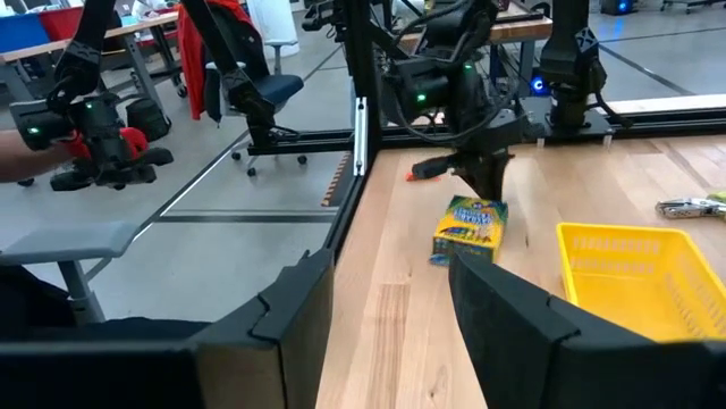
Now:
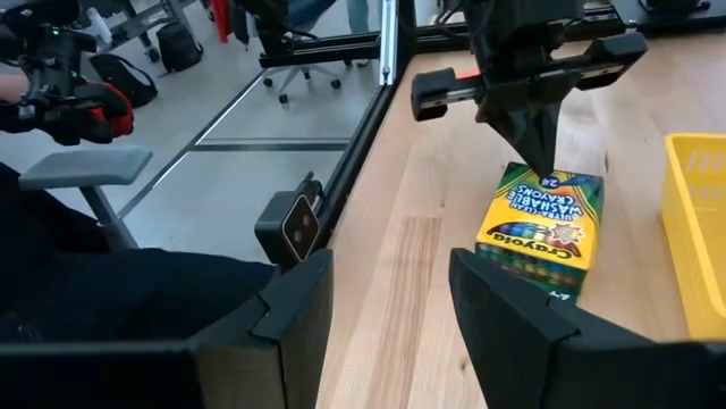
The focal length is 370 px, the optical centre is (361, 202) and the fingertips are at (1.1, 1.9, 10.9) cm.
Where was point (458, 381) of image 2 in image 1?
[429, 406]
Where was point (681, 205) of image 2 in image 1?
[565, 272]
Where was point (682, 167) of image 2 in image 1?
[567, 246]
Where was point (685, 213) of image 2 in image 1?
[566, 277]
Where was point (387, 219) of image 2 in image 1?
[368, 286]
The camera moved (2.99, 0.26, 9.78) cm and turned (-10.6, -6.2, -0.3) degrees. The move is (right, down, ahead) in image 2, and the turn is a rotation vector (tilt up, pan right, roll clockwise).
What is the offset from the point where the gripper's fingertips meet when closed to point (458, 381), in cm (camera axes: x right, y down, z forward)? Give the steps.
Same point in image 1: (429, 406)
Lens distortion: small
With the camera's turn undone = (429, 406) rotated by (10.6, 6.2, 0.3) degrees = (463, 328)
Parallax in y = 328 - 381 = -53 px
Pixels from centre = 328 - 202 = 126 px
Depth = (focal length × move down - pixels from centre × move ahead) / parallax = (370 × 0.26 - 126 × 9.78) / (-53) = (96.2 - 1232.28) / (-53) = -1136.08 / (-53) = 21.4 cm
Right of the camera ≈ 5.7 cm
Down from the camera ≈ 10.4 cm
From the fingertips = (right, down, depth) - fingertips = (5.7, 10.4, 21.4) - (1.1, 1.9, 10.9) = (4.6, 8.5, 10.5) cm
Is that point where the fingertips would close? no
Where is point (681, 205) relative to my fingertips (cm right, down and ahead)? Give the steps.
Same point in image 1: (565, 272)
Lens distortion: small
With the camera's turn undone = (565, 272) rotated by (10.6, 6.2, 0.3) degrees = (616, 206)
Parallax in x = 616 - 681 = -65 px
Pixels from centre = 616 - 361 = 255 px
Depth = (focal length × move right - pixels from centre × move ahead) / parallax = (370 × 2.99 - 255 × 9.78) / (-65) = (1106.3 - 2493.9) / (-65) = -1387.6 / (-65) = 21.3 cm
Right of the camera ≈ 18.7 cm
Down from the camera ≈ 0.1 cm
From the fingertips = (right, down, depth) - fingertips = (18.7, 0.1, 21.3) - (1.1, 1.9, 10.9) = (17.6, -1.8, 10.4) cm
Is that point where the fingertips would close? no
